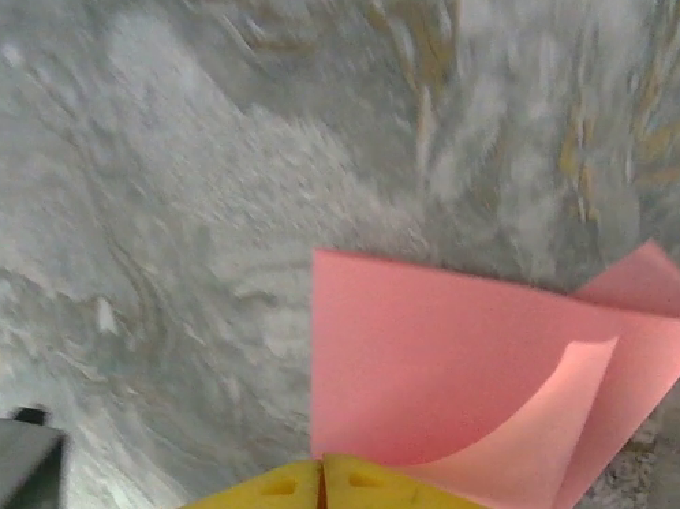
What's the distance between the paper at 452,362 and the surface at 19,49? Tell me briefly. Around 31.0cm, point to point.
Checking: how far is the paper at 452,362 from my camera right now? Tell me briefly. Somewhere near 11.4cm.
Quick sanity check: the surface at 589,182 more than 5.3cm out from the camera? yes
Tell me how far into the scene the surface at 556,96 sits, measured from the camera. Answer in a sentence. The camera is 9.7cm from the surface at 556,96.
The surface at 555,299 — depth? Tell me briefly. Somewhere near 9.8cm.
How far would I have to move to get from the surface at 21,303 to the surface at 589,182 in a straight line? Answer in a sentence. That's roughly 36.3cm.
